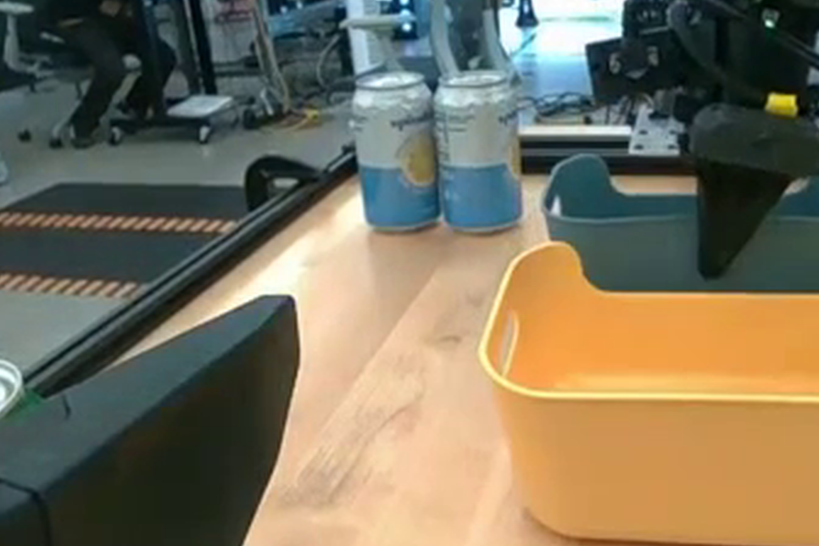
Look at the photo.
<question>Which way should the blue tray located at (627, 232) slide to get closer to the centre of the photo, right or left?</question>
<answer>Left.</answer>
<question>In a horizontally flipped, selfie-style version of this photo, is the blue tray located at (627, 232) on the left or right?</question>
<answer>Left.</answer>
